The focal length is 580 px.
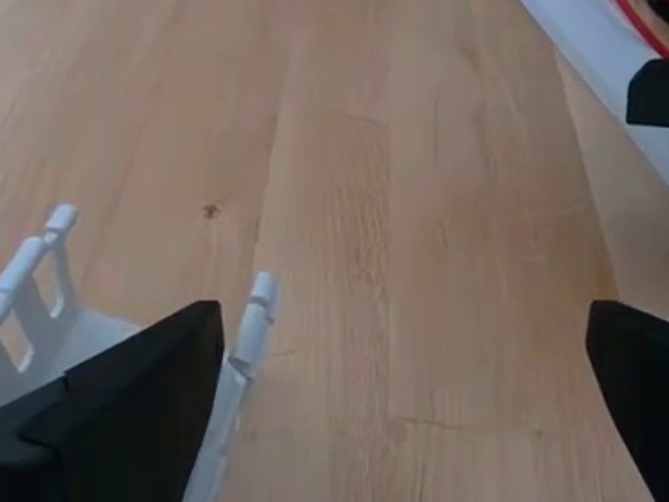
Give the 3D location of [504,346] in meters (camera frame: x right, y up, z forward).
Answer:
(0.052, -0.029, 0.178)

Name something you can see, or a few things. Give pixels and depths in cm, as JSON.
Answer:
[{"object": "white slotted channel", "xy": [33, 321], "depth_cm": 13.4}]

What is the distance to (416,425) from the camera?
0.517 ft

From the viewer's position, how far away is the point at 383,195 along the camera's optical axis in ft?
0.669

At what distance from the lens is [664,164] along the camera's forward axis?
24.6 centimetres

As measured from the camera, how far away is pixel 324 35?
24.7 cm

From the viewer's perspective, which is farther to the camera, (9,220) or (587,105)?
(587,105)

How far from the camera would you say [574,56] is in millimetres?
281

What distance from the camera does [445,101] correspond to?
0.241m

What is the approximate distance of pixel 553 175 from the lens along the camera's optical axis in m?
0.230

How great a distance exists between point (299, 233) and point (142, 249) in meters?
0.047

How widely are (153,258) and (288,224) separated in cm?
4.3

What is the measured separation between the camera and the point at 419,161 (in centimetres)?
21.8

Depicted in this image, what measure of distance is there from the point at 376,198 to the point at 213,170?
0.056m

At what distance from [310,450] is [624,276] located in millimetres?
132

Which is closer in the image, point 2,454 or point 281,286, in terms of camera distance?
point 2,454

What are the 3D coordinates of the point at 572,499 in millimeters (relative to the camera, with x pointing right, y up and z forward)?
(63, -66, 154)

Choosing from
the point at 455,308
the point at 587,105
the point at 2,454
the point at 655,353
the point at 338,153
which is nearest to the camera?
the point at 2,454
